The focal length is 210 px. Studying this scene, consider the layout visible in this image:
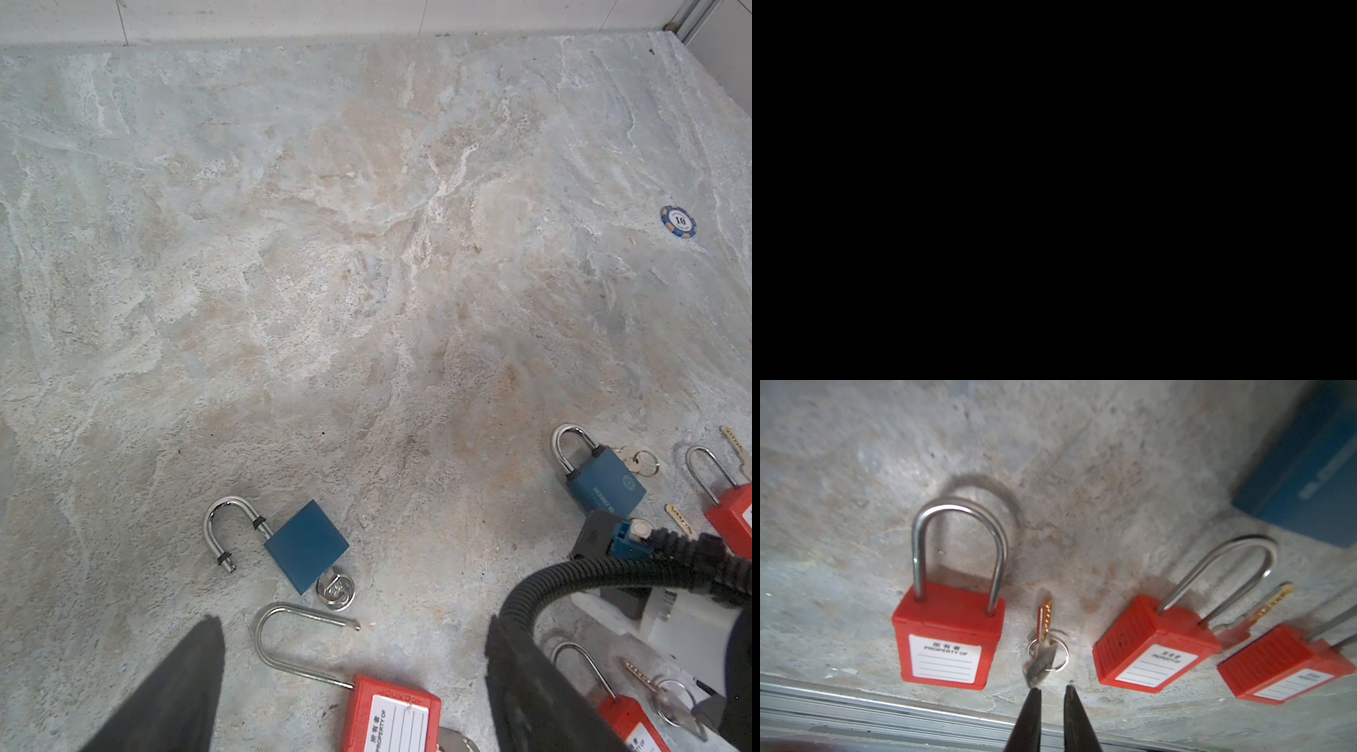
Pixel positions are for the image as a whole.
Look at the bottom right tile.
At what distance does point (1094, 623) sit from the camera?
0.110 meters

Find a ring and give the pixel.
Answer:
(1043, 647)

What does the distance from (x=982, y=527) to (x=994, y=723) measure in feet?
0.579

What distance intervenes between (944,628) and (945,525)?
3.5 cm

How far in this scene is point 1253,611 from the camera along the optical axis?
109mm

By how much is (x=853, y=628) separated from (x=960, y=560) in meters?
0.072

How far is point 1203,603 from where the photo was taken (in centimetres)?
10.4

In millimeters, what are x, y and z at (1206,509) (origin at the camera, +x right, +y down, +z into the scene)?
(57, -24, 75)

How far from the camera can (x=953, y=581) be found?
9.0cm

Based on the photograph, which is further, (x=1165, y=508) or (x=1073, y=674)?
(x=1073, y=674)

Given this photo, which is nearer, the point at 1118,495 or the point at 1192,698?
the point at 1118,495

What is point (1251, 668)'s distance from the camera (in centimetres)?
12.4

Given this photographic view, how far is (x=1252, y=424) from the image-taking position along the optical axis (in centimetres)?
6.0

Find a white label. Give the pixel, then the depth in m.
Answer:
(944, 661), 0.090 m

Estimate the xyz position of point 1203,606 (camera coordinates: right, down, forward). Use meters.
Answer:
(0.079, 0.013, 0.106)

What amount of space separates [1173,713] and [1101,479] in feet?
0.703

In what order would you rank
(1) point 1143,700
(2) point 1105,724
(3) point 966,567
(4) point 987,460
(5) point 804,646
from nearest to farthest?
(4) point 987,460, (3) point 966,567, (5) point 804,646, (1) point 1143,700, (2) point 1105,724

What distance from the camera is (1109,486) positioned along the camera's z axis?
0.226ft

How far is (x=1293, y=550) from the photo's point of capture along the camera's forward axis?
0.087 meters
